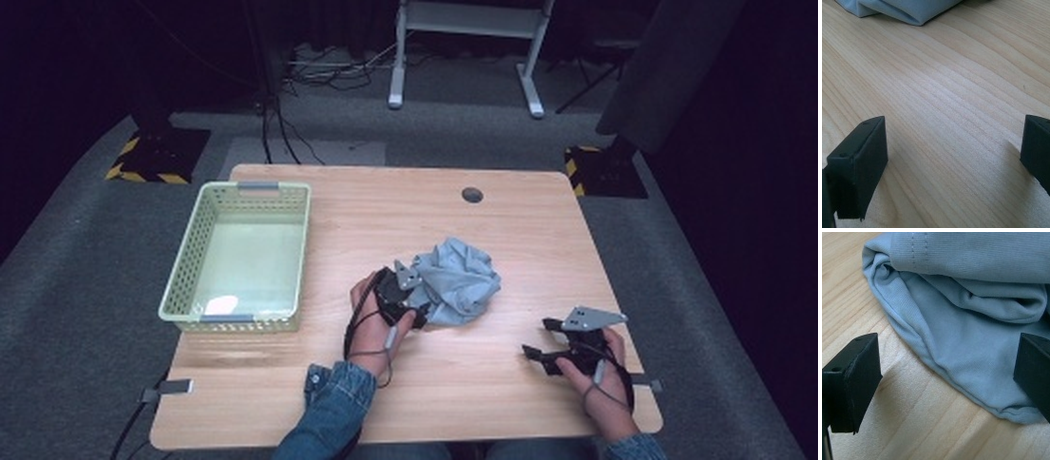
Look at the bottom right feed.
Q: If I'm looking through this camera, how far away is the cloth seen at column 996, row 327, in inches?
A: About 4.0 in.
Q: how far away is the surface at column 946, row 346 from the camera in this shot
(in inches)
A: About 4.2 in.
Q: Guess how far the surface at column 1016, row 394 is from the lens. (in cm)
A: About 9.6 cm.
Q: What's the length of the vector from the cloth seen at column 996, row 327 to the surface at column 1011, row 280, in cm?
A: About 2.2 cm.
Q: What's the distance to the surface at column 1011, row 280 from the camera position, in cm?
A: About 9.2 cm.
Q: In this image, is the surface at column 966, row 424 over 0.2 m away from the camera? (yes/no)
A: No.
